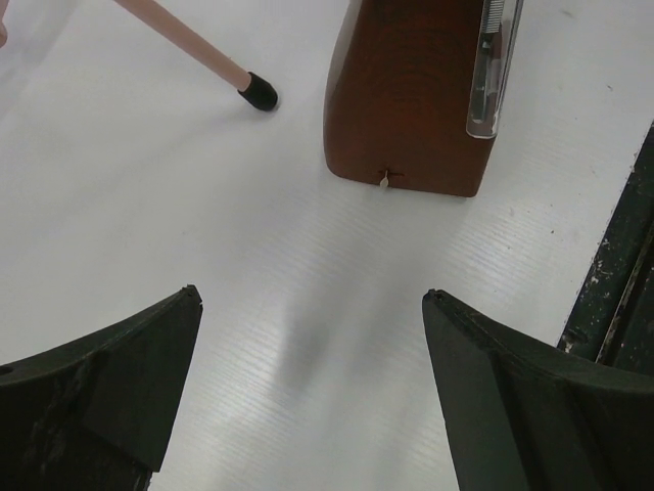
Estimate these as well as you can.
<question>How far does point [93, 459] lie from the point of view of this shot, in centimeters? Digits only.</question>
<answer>8.2</answer>
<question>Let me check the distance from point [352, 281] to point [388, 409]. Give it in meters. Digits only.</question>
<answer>0.086</answer>
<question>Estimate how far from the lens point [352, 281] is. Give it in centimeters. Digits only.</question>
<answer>27.2</answer>
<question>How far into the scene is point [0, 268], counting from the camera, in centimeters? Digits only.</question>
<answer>28.5</answer>
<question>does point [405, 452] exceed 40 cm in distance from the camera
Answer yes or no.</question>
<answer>no</answer>
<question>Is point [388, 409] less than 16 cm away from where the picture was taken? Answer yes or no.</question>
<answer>no</answer>
